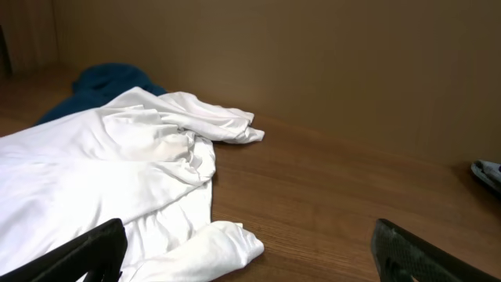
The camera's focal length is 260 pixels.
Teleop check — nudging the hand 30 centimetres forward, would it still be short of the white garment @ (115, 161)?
no
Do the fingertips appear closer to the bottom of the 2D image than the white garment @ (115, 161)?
yes
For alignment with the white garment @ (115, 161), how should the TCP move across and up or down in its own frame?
17.3 centimetres to the left / 9.3 centimetres down
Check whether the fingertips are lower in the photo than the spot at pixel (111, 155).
yes
